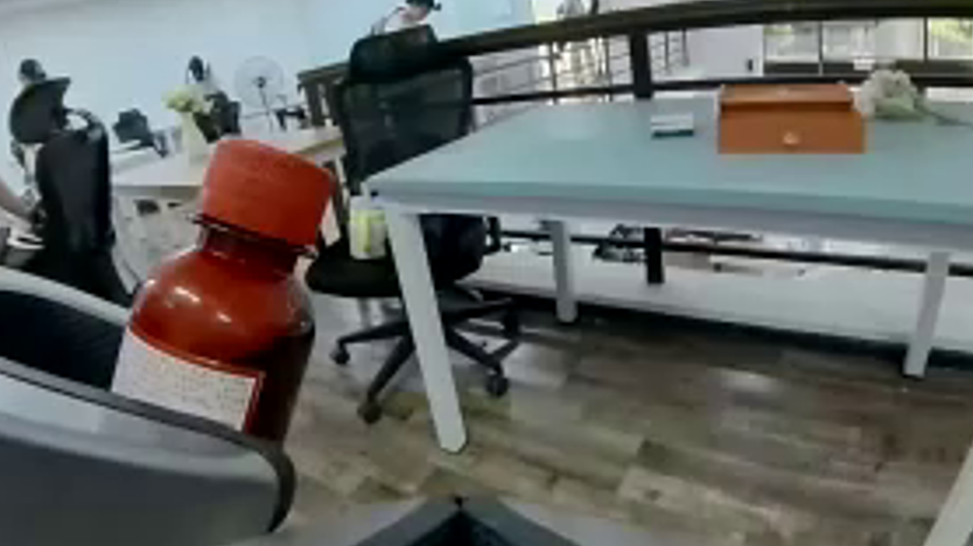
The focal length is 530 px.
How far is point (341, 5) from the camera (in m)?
5.403
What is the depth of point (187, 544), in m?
0.085
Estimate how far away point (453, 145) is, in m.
1.231
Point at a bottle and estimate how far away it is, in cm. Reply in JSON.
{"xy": [215, 344], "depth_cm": 10.1}
